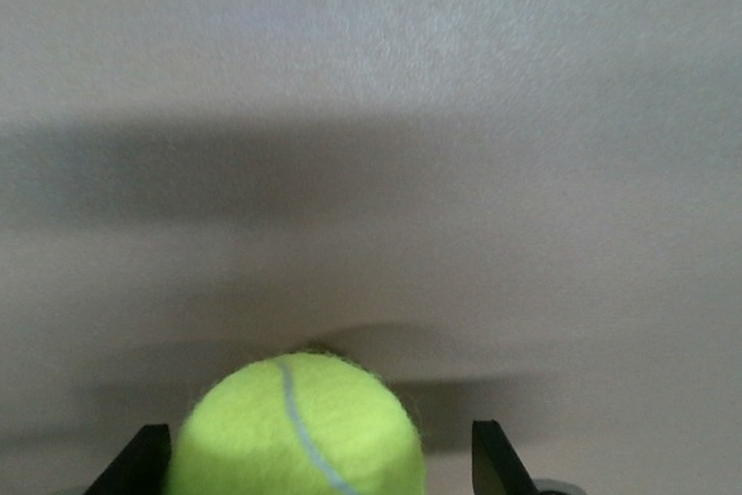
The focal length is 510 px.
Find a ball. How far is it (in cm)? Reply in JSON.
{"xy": [295, 467], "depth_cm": 11.4}
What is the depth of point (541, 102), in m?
0.14
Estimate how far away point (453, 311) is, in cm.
15.8
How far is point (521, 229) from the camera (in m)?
0.15
